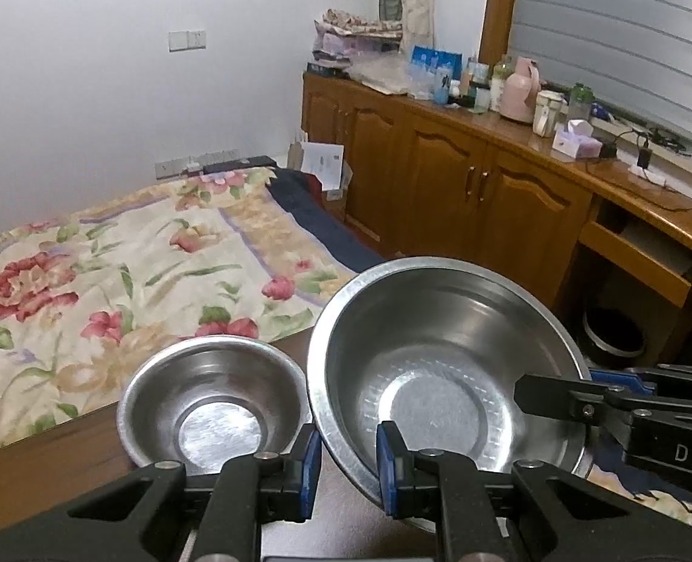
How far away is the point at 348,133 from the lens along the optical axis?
75.27 inches

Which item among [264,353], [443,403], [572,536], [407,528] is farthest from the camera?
[264,353]

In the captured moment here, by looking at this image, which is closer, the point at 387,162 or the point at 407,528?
the point at 407,528

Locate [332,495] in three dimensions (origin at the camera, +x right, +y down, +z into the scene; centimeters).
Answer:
(-1.0, 14.1, 27.4)

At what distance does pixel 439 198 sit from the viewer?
1.552m

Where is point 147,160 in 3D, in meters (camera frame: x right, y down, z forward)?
(-0.898, -0.568, 1.868)

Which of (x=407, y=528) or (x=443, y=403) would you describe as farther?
(x=407, y=528)

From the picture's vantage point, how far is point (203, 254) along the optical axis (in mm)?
1020

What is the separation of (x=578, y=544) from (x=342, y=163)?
2004 mm

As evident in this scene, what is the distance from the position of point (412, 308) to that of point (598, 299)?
1434 millimetres

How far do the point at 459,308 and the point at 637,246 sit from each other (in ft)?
3.497

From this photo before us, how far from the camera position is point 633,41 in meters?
1.176

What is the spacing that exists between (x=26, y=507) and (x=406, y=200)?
1616 millimetres

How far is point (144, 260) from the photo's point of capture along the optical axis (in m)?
0.986

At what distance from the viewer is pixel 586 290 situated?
1.309 meters

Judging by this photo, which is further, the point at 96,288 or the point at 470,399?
the point at 96,288

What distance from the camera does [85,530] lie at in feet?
0.193

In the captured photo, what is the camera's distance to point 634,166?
1.197 meters

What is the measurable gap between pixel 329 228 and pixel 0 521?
1.040 m

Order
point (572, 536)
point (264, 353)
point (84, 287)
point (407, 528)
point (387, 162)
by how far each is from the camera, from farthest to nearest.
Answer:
1. point (387, 162)
2. point (84, 287)
3. point (264, 353)
4. point (407, 528)
5. point (572, 536)

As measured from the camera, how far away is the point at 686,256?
38.43 inches

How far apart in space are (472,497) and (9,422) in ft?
2.550

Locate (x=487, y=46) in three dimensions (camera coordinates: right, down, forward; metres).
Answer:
(0.570, -0.986, 1.620)
